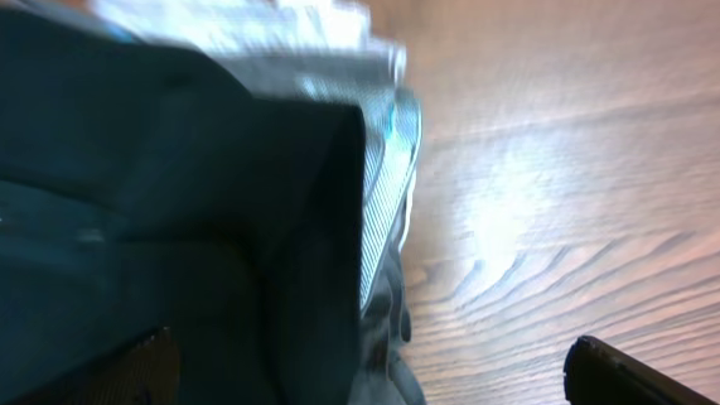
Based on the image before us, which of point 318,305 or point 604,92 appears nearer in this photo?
point 318,305

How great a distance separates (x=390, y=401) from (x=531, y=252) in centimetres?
14.4

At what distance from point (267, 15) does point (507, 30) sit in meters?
0.166

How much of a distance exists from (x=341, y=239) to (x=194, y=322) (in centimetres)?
8.3

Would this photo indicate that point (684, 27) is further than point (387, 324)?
Yes

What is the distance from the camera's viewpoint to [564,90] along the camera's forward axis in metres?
0.283

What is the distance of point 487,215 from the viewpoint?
0.289 meters

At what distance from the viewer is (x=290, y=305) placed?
0.186m

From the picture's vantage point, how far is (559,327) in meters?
0.283

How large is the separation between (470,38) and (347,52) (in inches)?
4.14

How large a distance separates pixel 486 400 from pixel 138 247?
0.812 ft

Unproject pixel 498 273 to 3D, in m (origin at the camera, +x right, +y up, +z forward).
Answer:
(0.099, -0.050, 0.288)

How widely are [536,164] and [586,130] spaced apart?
0.138 feet

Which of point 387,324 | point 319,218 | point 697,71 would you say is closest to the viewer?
point 319,218

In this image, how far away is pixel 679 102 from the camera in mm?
273

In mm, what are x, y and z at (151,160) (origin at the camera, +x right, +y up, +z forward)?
(-96, 19, 192)

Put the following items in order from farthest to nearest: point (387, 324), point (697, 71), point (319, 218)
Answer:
point (697, 71)
point (387, 324)
point (319, 218)

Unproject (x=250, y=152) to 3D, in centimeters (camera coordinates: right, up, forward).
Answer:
(-4.8, 2.2, 18.2)

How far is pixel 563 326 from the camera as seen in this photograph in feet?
0.926

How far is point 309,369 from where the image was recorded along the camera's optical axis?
0.184 meters

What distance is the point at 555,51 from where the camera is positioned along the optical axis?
0.931 feet

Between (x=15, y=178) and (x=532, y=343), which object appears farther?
(x=532, y=343)

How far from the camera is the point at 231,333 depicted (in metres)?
0.193
